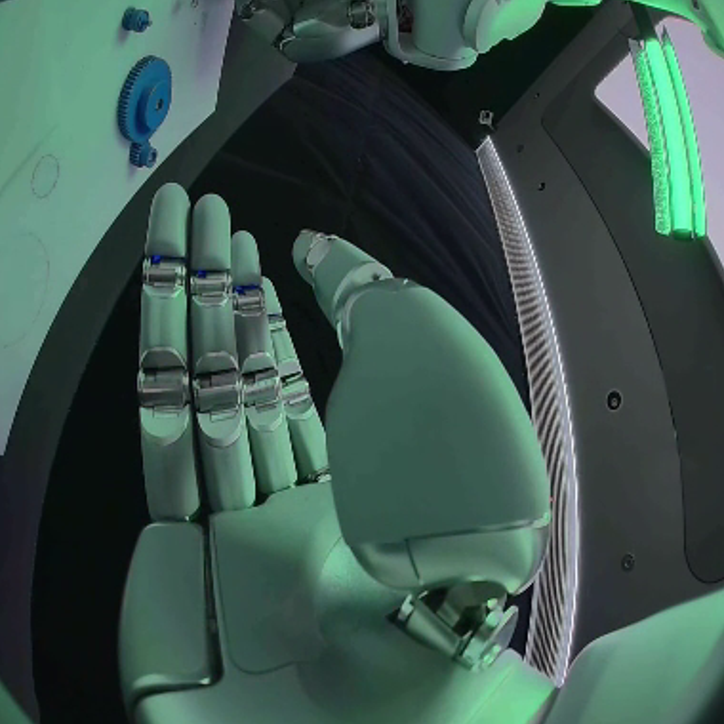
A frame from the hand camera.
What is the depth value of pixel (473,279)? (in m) 1.40 m
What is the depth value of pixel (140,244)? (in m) 0.23 m
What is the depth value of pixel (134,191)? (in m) 0.16 m
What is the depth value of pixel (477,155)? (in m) 2.48 m
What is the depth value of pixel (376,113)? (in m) 1.24 m
